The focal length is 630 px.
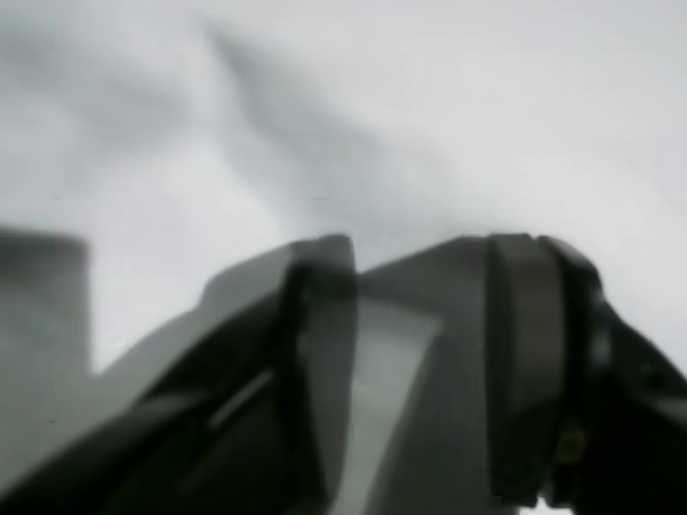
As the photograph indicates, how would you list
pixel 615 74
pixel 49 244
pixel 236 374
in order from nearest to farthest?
pixel 236 374, pixel 49 244, pixel 615 74

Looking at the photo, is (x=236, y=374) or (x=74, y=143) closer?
(x=236, y=374)

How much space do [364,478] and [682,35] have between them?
15.6 centimetres

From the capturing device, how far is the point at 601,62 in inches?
6.52

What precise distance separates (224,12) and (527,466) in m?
0.112

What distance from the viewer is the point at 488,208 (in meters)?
0.139

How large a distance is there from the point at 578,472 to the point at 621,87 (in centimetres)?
11.7

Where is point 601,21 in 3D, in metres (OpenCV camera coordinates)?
(0.071, -0.065, 0.172)

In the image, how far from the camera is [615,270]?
0.456 ft

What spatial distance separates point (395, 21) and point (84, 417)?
10.9 centimetres

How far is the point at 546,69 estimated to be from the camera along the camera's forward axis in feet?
0.526

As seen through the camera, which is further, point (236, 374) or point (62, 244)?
point (62, 244)

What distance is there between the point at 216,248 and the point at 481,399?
58mm

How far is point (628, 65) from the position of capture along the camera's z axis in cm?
16.7

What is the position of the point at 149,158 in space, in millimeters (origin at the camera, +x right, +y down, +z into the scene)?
(-35, -18, 128)

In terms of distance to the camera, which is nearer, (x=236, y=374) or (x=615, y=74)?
(x=236, y=374)

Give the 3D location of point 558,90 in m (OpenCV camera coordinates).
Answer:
(0.055, -0.042, 0.158)

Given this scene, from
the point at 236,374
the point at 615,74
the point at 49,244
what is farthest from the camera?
the point at 615,74

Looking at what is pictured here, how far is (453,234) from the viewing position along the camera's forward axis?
13.5 centimetres

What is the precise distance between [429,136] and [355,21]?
3.2 cm

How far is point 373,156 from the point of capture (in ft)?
0.455

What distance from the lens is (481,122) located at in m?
0.149

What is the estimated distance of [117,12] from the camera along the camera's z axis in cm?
13.8
